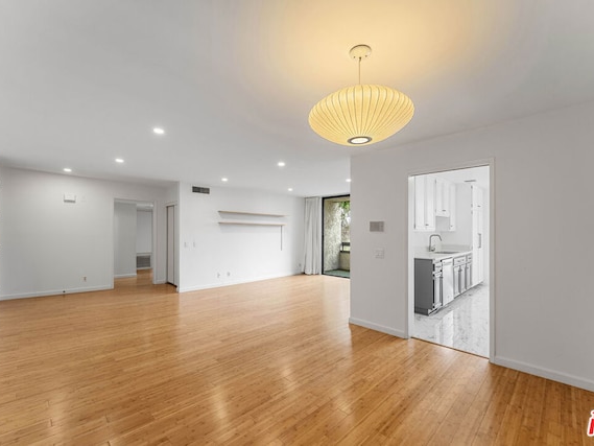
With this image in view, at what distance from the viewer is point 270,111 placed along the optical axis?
2.61m

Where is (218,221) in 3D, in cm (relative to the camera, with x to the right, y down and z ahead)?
(-195, -3, 706)

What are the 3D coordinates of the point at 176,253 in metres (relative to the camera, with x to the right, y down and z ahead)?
(-2.76, 0.70, 6.52)

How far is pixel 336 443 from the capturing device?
1.80m

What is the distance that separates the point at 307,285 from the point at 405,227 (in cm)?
395

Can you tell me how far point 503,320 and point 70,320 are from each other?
5810 millimetres

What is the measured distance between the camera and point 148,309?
16.3 feet

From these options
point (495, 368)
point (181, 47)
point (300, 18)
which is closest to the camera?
point (300, 18)

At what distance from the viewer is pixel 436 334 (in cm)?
367

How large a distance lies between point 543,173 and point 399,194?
1.44 metres

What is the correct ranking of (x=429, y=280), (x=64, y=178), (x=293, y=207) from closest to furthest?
(x=429, y=280) < (x=64, y=178) < (x=293, y=207)

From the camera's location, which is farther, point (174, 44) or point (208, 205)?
point (208, 205)

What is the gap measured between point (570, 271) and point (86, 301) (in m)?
7.29

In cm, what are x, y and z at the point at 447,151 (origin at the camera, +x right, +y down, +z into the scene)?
(176, -83, 321)

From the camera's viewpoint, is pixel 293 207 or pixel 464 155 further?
pixel 293 207

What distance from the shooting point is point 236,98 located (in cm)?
238

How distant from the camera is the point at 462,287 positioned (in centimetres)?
562

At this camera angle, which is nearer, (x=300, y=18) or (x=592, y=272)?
(x=300, y=18)

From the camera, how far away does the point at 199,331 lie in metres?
3.88

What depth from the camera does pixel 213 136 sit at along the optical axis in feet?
11.1

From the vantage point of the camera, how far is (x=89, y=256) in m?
6.38

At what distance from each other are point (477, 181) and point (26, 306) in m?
9.22

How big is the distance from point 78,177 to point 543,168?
7.95 m
